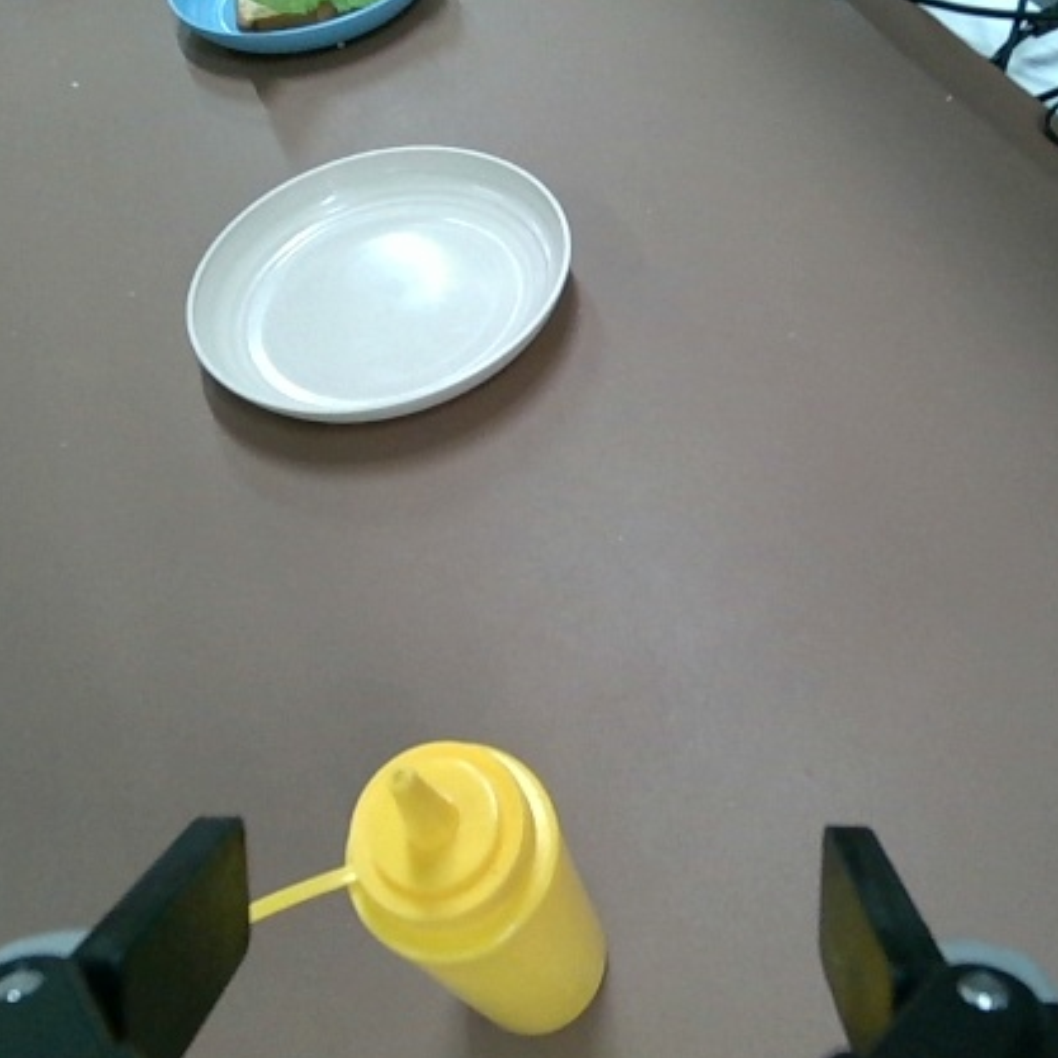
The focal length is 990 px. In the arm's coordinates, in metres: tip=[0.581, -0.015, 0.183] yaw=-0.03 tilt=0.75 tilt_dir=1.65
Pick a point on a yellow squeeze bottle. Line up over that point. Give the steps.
Yellow squeeze bottle: at (463, 879)
Where the gripper would land: (634, 1014)
Gap right in the picture ≈ -0.022 m
Gap up in the picture ≈ 0.004 m
Picture right, in the arm's axes = (cos(yaw), sin(yaw)) = (cos(-0.03), sin(-0.03)) = (1.000, -0.030)
Picture up, in the arm's axes = (-sin(yaw), cos(yaw)) = (0.030, 1.000)
Move = gap right × picture right + gap up × picture up = -0.022 × (1.000, -0.030) + 0.004 × (0.030, 1.000) = (-0.022, 0.005) m
Target = tip + move = (0.581, -0.015) + (-0.022, 0.005) = (0.559, -0.010) m
Distance to move = √((-0.022)² + 0.005²) = 0.023 m
Lined up before the move (within 0.02 m)? 0.023 ≥ 0.02, so no
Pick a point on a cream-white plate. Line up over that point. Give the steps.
Cream-white plate: at (379, 282)
Where the gripper would land: (634, 1014)
Gap right in the picture ≈ -0.127 m
Gap up in the picture ≈ 0.353 m
Picture right, in the arm's axes = (cos(yaw), sin(yaw)) = (cos(-0.03), sin(-0.03)) = (1.000, -0.030)
Picture up, in the arm's axes = (-sin(yaw), cos(yaw)) = (0.030, 1.000)
Move = gap right × picture right + gap up × picture up = -0.127 × (1.000, -0.030) + 0.353 × (0.030, 1.000) = (-0.116, 0.357) m
Target = tip + move = (0.581, -0.015) + (-0.116, 0.357) = (0.465, 0.342) m
Distance to move = √((-0.116)² + 0.357²) = 0.375 m
Lined up before the move (within 0.02 m)? 0.375 ≥ 0.02, so no
